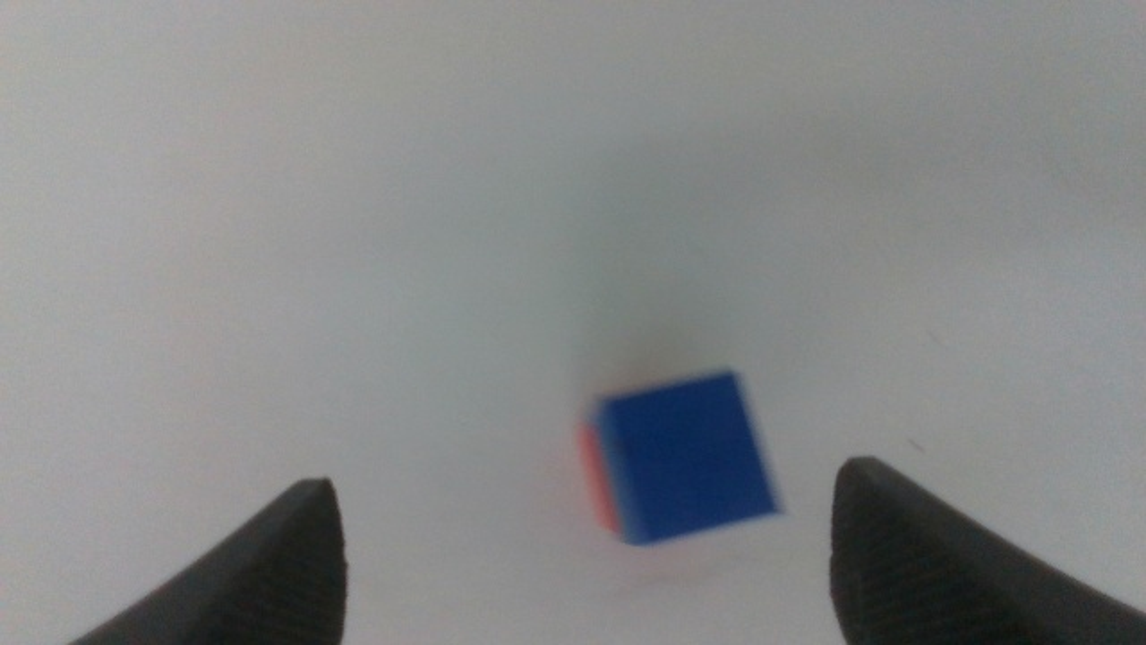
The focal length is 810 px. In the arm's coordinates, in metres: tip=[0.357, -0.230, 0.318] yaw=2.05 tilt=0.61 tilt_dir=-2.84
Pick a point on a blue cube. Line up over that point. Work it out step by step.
Blue cube: at (683, 464)
Spot straight below the gripper: (515, 524)
Offset right in the image: about 0.049 m
Offset up in the image: about 0.018 m
Image right, in the arm's axes = (cos(yaw), sin(yaw)) = (cos(2.05), sin(2.05)) = (-0.461, 0.887)
Image up, in the arm's axes = (-sin(yaw), cos(yaw)) = (-0.887, -0.461)
Move = offset right * image right + offset up * image up = 0.049 * (-0.461, 0.887) + 0.018 * (-0.887, -0.461) = (-0.039, 0.035) m
New position = tip + move = (0.357, -0.230) + (-0.039, 0.035) = (0.318, -0.195) m
Distance to move = sqrt((-0.039)^2 + 0.035^2) = 0.052 m
Lined up before the move (within 0.02 m)? 0.052 >= 0.02, so no
